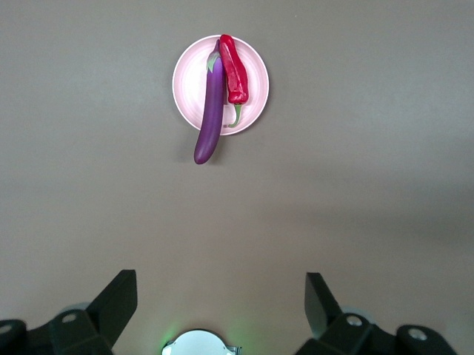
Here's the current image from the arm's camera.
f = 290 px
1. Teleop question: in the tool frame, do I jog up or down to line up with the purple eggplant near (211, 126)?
up
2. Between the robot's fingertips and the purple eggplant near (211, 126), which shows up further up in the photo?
the purple eggplant near (211, 126)
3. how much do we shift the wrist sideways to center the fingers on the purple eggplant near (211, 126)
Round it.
5 cm left
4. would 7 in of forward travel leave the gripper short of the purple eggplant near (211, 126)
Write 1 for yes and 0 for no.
1
